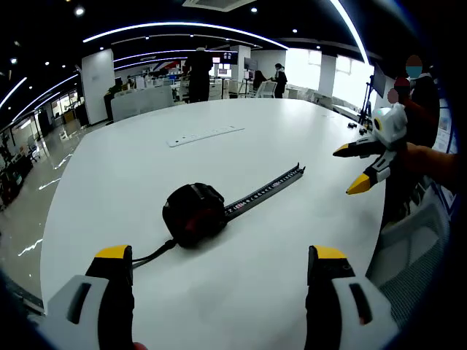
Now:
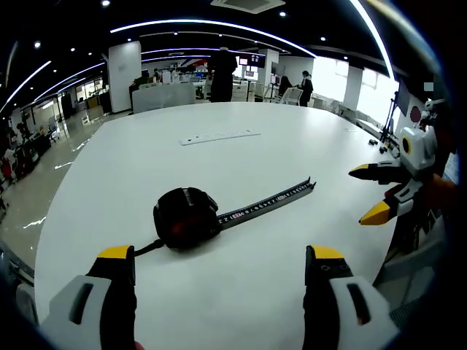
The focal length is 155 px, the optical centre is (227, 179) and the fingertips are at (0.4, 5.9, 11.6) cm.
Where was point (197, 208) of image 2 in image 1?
[207, 201]
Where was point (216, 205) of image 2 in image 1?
[222, 197]
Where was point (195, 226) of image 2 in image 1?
[206, 219]
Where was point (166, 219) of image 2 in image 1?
[179, 216]
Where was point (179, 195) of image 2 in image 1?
[189, 191]
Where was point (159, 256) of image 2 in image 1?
[172, 256]
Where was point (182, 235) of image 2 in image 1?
[195, 231]
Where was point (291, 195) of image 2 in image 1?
[284, 180]
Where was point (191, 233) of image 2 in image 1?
[202, 228]
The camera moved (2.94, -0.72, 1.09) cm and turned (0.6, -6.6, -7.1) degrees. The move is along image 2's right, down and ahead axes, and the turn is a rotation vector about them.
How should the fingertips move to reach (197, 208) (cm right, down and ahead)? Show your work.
Match in image 1: (207, 201)
Lens distortion: small
With the camera's turn undone = (207, 201) rotated by (-0.6, 6.6, 7.1) degrees = (222, 201)
Shift in x = 222 - 197 = 25 px
Pixels from centre = 222 - 227 = -5 px
Depth = (focal length * move right - pixels from centre * move ahead) / shift = (155 * 2.94 - (-5) * 1.09) / 25 = (455.7 - (-5.45)) / 25 = 461.15 / 25 = 18.4 cm
Right of the camera ~ -3.7 cm
Down from the camera ~ 3.5 cm
From the fingertips = (right, down, depth) - fingertips = (-3.7, 3.5, 18.4) - (0.4, 5.9, 11.6) = (-4.1, -2.4, 6.8) cm
Between the fingers? no
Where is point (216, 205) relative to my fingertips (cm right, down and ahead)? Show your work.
Match in image 1: (222, 197)
Lens distortion: small
With the camera's turn undone = (222, 197) rotated by (-0.6, 6.6, 7.1) degrees = (238, 199)
Shift in x = 238 - 216 = 22 px
Pixels from centre = 238 - 227 = 11 px
Depth = (focal length * move right - pixels from centre * move ahead) / shift = (155 * 2.94 - 11 * 1.09) / 22 = (455.7 - 11.99) / 22 = 443.71 / 22 = 20.2 cm
Right of the camera = (x - centre x) * depth / focal length = (216 - 227) * 20.2 / 155 = -1.4 cm
Down from the camera = (y - centre y) * depth / focal length = (205 - 179) * 20.2 / 155 = 3.4 cm
From the fingertips = (right, down, depth) - fingertips = (-1.4, 3.4, 20.2) - (0.4, 5.9, 11.6) = (-1.8, -2.5, 8.6) cm
Between the fingers? no
